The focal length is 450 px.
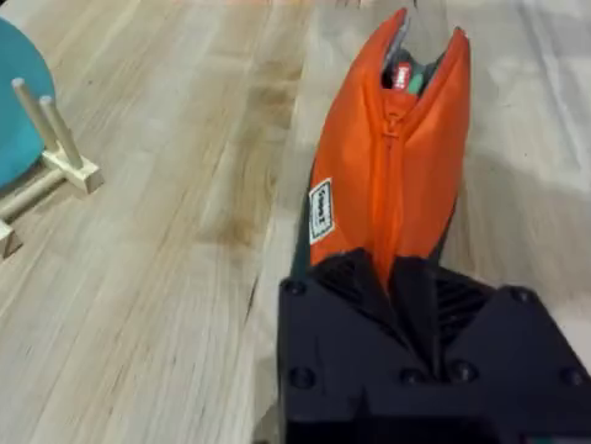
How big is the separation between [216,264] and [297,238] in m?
0.056

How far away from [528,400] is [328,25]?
432mm

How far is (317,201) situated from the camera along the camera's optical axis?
0.248m

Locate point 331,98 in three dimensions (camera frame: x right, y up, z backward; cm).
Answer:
(3.1, 10.6, -38.7)

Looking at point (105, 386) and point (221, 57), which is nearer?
point (105, 386)

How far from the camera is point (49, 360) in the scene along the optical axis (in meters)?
0.235

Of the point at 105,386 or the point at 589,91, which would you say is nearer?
the point at 105,386

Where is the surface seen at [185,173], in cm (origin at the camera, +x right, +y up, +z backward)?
(-8.1, 3.6, -32.3)

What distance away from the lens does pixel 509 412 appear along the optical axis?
0.090m

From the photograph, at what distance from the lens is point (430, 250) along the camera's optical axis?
9.42 inches

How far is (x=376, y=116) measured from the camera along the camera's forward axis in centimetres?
22.5

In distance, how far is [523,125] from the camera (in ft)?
1.262

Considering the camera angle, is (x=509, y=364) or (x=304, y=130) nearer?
(x=509, y=364)

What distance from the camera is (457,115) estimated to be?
25.4 centimetres

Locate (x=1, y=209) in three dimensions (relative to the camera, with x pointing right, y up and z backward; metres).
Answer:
(-0.191, 0.008, -0.280)

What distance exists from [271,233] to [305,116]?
0.122 m

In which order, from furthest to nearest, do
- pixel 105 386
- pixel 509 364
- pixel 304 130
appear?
pixel 304 130 → pixel 105 386 → pixel 509 364

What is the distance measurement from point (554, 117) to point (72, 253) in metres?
0.393

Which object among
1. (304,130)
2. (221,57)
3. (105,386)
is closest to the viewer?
(105,386)

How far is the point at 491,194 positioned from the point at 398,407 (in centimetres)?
27.8

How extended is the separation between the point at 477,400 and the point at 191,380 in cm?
17.7

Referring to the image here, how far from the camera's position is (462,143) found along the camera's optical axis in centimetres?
26.3

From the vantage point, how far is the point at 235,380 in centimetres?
23.8
